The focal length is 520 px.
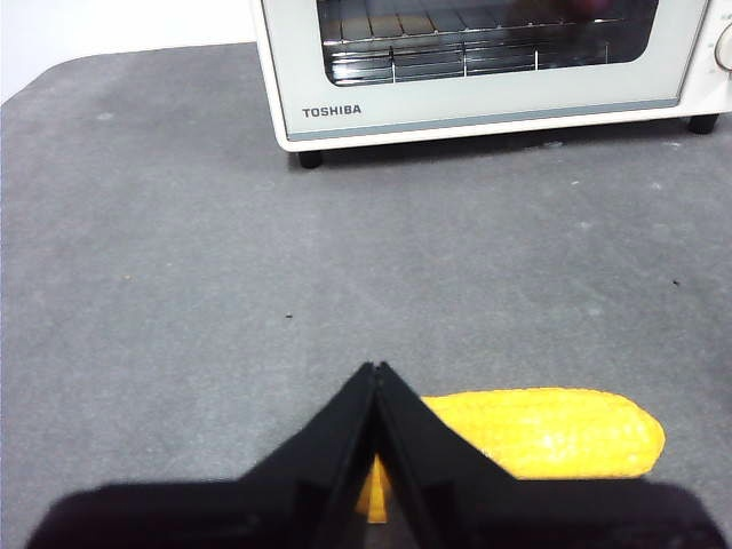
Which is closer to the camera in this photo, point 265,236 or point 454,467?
point 454,467

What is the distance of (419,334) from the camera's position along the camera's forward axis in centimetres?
28.1

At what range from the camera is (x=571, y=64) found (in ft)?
1.220

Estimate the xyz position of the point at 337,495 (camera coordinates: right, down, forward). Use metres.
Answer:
(-0.006, 0.033, 0.079)

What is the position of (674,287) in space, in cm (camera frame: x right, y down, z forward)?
(16.8, 0.7, 29.4)

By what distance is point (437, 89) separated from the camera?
0.375m

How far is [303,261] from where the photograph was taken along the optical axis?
1.104 feet

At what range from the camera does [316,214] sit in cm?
37.6

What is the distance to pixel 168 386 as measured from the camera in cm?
26.7

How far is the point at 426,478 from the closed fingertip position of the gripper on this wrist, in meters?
0.046

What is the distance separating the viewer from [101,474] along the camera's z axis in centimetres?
23.3

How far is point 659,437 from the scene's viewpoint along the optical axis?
7.16 inches

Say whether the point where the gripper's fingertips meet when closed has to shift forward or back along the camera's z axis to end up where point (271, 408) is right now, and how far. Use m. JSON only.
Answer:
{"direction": "forward", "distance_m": 0.129}

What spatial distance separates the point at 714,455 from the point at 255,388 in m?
0.208

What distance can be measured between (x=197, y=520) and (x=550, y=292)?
274 mm

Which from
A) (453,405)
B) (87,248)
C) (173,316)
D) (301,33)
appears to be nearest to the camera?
(453,405)

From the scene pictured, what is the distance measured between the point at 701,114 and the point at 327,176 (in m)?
0.296

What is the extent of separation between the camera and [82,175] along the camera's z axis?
444mm

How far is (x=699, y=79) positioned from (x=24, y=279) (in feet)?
1.586

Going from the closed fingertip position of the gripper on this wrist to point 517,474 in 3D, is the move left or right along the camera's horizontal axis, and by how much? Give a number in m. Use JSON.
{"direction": "right", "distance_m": 0.045}

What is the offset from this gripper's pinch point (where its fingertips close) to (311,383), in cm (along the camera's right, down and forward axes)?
(-3.3, 2.5, 13.9)

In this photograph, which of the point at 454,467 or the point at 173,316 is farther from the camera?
the point at 173,316

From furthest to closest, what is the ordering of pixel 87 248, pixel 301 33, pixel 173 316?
pixel 87 248 → pixel 301 33 → pixel 173 316

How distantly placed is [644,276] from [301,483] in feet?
0.966

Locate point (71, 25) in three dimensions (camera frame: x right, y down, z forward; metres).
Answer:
(-0.403, -0.332, 0.691)

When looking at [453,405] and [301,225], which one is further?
[301,225]

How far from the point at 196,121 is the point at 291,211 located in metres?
0.207
